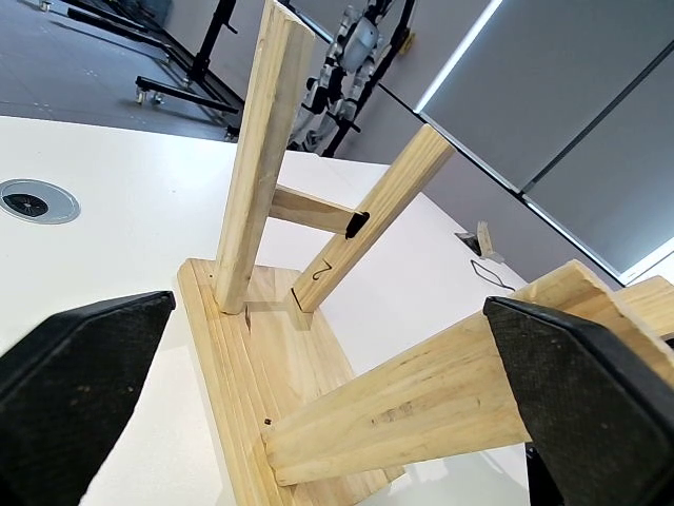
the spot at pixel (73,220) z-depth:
0.286 m
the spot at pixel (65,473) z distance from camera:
0.060 m
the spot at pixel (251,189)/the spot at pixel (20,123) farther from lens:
The spot at pixel (20,123)
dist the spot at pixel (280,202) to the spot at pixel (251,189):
0.033 m
